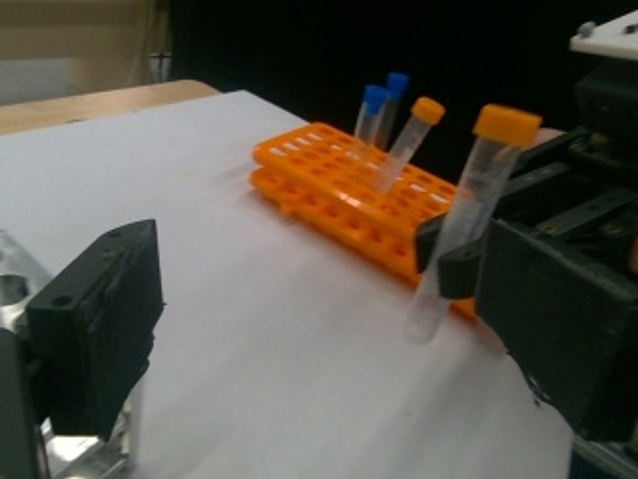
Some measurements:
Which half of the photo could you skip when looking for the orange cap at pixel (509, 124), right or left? left
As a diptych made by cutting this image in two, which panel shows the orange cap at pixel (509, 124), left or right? right
